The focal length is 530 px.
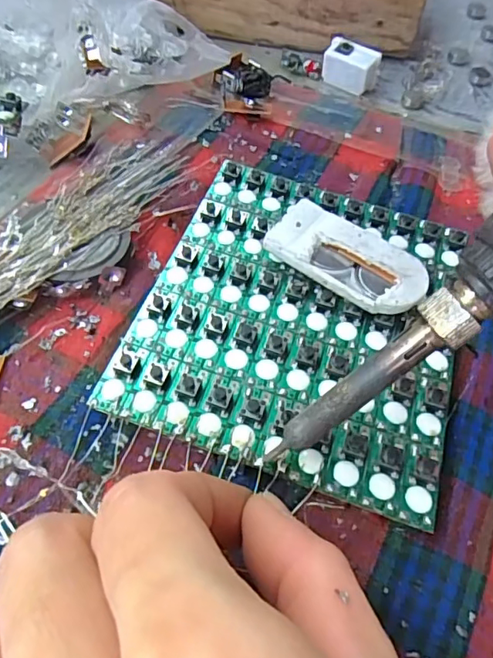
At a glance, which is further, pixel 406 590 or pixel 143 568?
pixel 406 590

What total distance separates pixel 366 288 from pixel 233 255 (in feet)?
0.150

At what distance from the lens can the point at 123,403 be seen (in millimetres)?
145

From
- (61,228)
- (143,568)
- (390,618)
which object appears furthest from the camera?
(61,228)

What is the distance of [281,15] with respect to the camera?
27.1cm

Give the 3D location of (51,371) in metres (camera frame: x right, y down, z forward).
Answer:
(-0.060, 0.013, 0.163)

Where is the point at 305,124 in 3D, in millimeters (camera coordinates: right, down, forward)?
(27, -95, 242)

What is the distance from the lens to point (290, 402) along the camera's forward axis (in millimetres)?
150

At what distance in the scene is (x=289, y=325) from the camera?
0.540 ft

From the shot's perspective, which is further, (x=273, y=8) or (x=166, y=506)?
(x=273, y=8)

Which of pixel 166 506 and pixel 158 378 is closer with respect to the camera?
pixel 166 506

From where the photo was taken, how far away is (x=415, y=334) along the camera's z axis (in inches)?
4.78

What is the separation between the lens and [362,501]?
0.136m

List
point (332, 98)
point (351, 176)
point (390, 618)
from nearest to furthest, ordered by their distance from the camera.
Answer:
point (390, 618), point (351, 176), point (332, 98)

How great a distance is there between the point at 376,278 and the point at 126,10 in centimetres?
15.6

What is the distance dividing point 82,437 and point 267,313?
66 millimetres

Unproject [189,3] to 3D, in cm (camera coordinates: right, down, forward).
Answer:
(-3.0, -17.0, 27.0)

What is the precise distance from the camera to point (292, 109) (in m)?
0.248

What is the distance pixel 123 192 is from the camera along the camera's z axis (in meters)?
0.188

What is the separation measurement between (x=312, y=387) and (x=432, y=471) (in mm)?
38

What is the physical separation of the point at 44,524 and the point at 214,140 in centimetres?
18.3

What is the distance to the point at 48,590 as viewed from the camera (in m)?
0.083

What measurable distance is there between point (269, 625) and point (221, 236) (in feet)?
0.450
